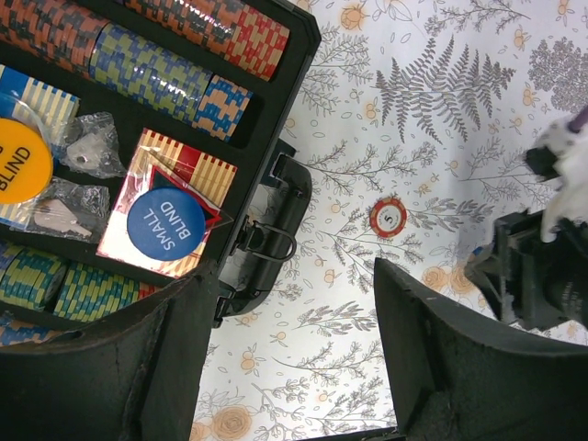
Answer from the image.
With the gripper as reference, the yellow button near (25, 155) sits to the left.
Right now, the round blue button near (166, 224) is 120 mm from the gripper tips.
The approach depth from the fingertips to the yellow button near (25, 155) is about 81 mm.
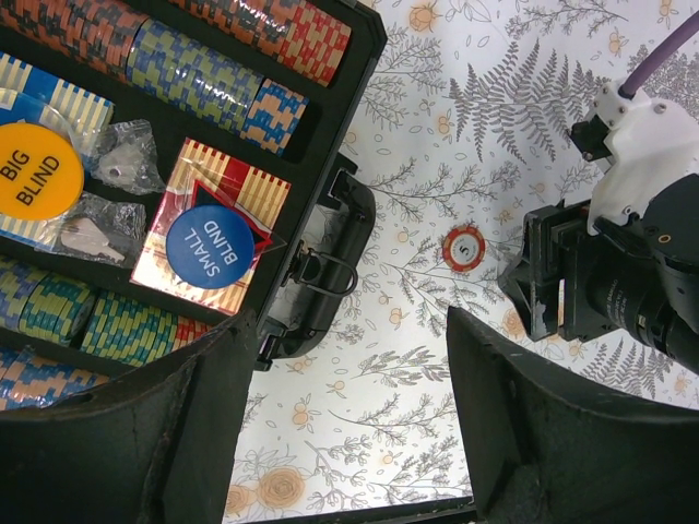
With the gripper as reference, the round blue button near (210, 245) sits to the left.
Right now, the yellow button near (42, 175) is 183 mm from the gripper tips.
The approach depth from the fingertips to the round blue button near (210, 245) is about 84 mm.
